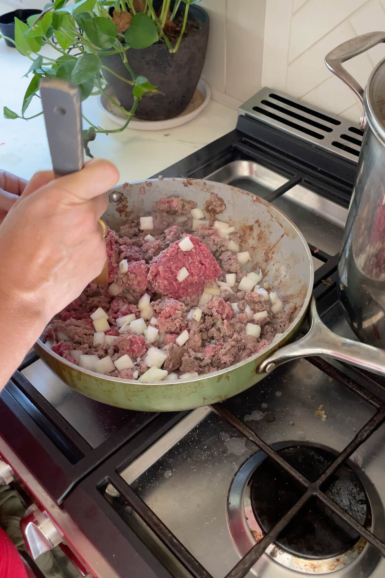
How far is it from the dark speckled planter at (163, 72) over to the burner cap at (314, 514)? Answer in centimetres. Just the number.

58

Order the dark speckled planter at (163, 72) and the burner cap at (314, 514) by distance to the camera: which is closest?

burner cap

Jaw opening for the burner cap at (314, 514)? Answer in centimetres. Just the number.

11

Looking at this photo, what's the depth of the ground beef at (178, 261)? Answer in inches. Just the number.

31

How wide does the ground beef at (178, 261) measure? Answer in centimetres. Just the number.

7

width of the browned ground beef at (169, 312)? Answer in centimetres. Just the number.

25

